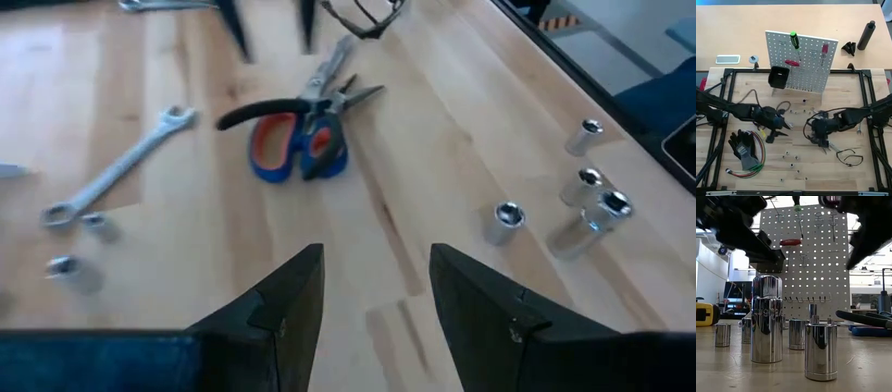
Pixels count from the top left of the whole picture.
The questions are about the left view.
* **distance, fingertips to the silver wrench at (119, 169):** 25.6 cm
